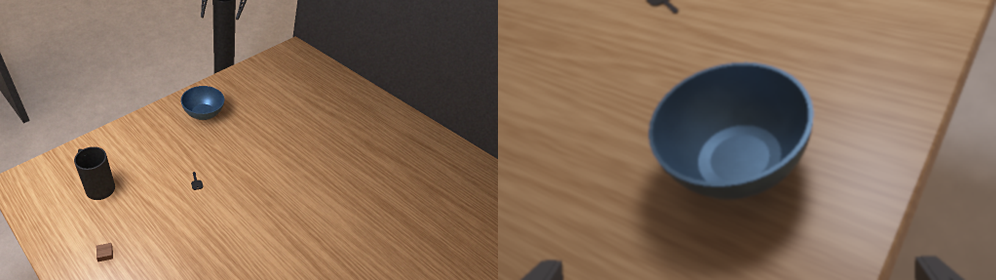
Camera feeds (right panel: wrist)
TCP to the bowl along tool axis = 0.288m
